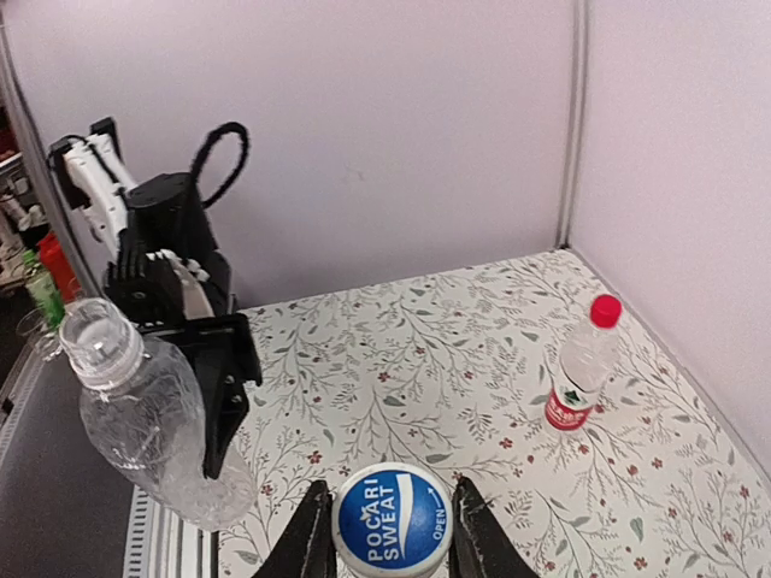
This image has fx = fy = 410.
Suppose a depth sensor read the red cap at [606, 307] as exactly as far away as the blue cap at [392, 514], and the reading for the blue cap at [392, 514] was accurate. Was the reading for the red cap at [606, 307] too high or too low? too low
When swapping the labelled bottle at [590, 349] and the blue cap at [392, 514], which object travels toward the right of the frame: the blue cap at [392, 514] or the labelled bottle at [590, 349]? the blue cap
In a re-render with exponential distance fog, which would show stronger contrast, the blue cap at [392, 514] or the labelled bottle at [590, 349]? the blue cap
If the image is cropped to the columns between its left edge and the blue cap at [392, 514]'s center, is the labelled bottle at [590, 349]'s center inside the crop? no
Where, right or left, would the red cap at [606, 307] be in a left-right mirrored copy of the picture? left
Cropping in from just one edge, from which edge, top or bottom, would the blue cap at [392, 514] survive longer than the red cap at [606, 307]? top
